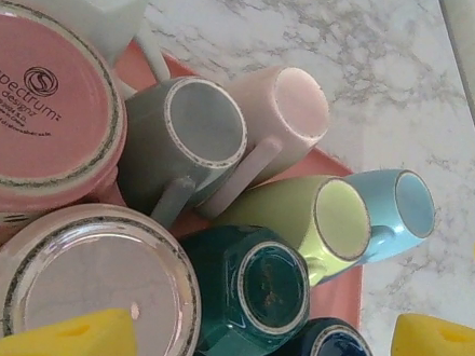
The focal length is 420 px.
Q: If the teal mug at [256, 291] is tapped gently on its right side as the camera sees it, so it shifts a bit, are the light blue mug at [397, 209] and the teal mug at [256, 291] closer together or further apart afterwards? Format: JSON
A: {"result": "further apart"}
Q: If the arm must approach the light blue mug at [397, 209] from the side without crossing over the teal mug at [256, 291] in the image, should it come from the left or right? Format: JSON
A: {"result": "right"}
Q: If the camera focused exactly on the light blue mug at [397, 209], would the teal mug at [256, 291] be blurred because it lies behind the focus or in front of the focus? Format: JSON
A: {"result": "in front of the focus"}
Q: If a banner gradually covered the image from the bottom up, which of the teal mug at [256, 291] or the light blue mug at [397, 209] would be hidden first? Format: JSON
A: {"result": "the teal mug"}
